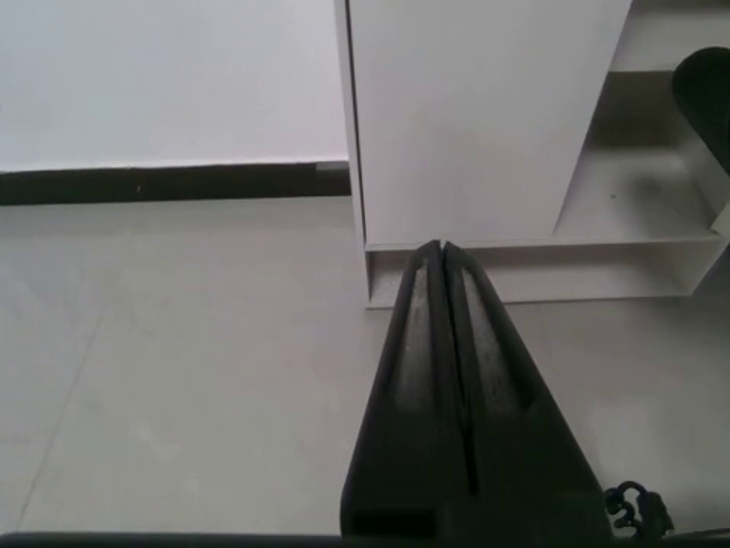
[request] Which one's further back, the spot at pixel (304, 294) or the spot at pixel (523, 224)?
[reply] spot at pixel (304, 294)
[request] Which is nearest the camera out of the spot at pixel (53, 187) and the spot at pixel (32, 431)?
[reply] spot at pixel (32, 431)
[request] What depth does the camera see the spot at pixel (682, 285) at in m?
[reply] 0.707
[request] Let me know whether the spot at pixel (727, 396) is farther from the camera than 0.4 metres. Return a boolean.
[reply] true
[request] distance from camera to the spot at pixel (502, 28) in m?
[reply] 0.408
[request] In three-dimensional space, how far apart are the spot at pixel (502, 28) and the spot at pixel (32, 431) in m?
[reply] 0.692
